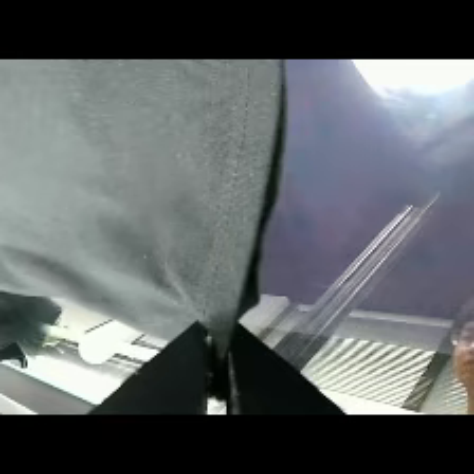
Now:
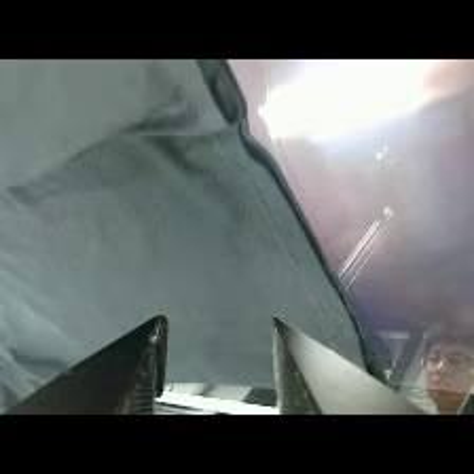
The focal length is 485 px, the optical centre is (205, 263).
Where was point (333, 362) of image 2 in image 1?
on the gripper
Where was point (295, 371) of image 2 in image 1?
on the gripper
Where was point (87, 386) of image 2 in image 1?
on the gripper
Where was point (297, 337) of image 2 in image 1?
on the gripper
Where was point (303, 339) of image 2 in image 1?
on the gripper
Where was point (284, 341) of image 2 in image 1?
on the gripper
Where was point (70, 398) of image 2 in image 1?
on the gripper
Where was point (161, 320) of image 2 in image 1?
on the gripper
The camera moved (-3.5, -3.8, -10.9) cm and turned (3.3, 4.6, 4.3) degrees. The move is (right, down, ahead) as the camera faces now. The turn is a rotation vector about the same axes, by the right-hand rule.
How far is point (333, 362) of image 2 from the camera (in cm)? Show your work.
In image 1: it moves with the camera, so can't triangulate
Depth ≈ 12.6 cm
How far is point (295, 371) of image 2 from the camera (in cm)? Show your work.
In image 1: it moves with the camera, so can't triangulate
Depth ≈ 13.3 cm
